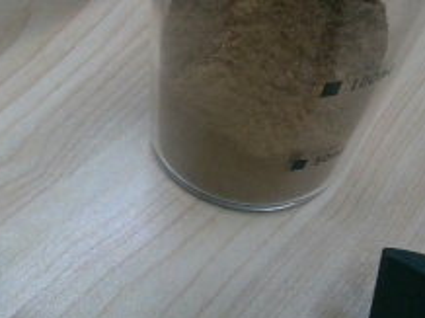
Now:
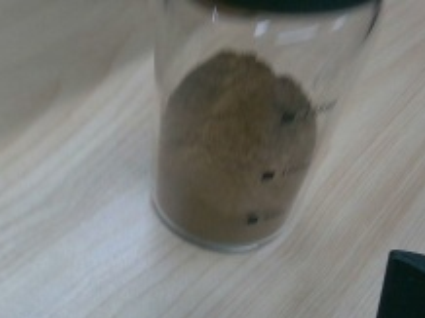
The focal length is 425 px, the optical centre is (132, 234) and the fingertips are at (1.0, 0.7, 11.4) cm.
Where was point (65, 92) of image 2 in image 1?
[37, 20]
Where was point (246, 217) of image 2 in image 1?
[289, 161]
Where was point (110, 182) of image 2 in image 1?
[96, 128]
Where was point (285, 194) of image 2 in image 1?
[342, 125]
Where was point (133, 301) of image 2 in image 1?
[132, 285]
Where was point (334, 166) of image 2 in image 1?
[390, 98]
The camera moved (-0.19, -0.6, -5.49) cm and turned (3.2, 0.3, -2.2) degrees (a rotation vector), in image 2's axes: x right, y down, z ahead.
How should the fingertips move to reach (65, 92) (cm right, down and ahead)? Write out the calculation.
Same point in image 1: (37, 20)
Lens distortion: small
Without the rotation = (37, 20) rotated by (-3.2, -0.3, 2.2) degrees = (45, 45)
Disparity in y = 45 - 92 = -47 px
Pixels from centre = 45 - 234 = -189 px
Depth = (focal length * move down - pixels from centre * move ahead) / disparity = (425 * (-0.6) - (-189) * (-5.49)) / (-47) = (-255 - 1037.61) / (-47) = -1292.61 / (-47) = 27.5 cm
Right of the camera = (x - centre x) * depth / focal length = (65 - 132) * 27.5 / 425 = -4.3 cm
Down from the camera = (y - centre y) * depth / focal length = (92 - 234) * 27.5 / 425 = -9.2 cm
From the fingertips = (right, down, depth) - fingertips = (-4.3, -9.2, 27.5) - (1.0, 0.7, 11.4) = (-5.3, -9.9, 16.1) cm
Would the fingertips close on that exact spot? no
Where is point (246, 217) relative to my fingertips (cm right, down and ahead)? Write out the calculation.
Same point in image 1: (289, 161)
Lens distortion: small
Without the rotation = (289, 161) rotated by (-3.2, -0.3, 2.2) degrees = (288, 191)
Disparity in x = 288 - 246 = 42 px
Pixels from centre = 288 - 132 = 156 px
Depth = (focal length * move right - pixels from centre * move ahead) / disparity = (425 * (-0.19) - 156 * (-5.49)) / 42 = (-80.75 - (-856.44)) / 42 = 775.69 / 42 = 18.5 cm
Right of the camera = (x - centre x) * depth / focal length = (246 - 132) * 18.5 / 425 = 5.0 cm
Down from the camera = (y - centre y) * depth / focal length = (217 - 234) * 18.5 / 425 = -0.7 cm
From the fingertips = (right, down, depth) - fingertips = (5.0, -0.7, 18.5) - (1.0, 0.7, 11.4) = (4.0, -1.4, 7.1) cm
Would the fingertips close on that exact spot? no
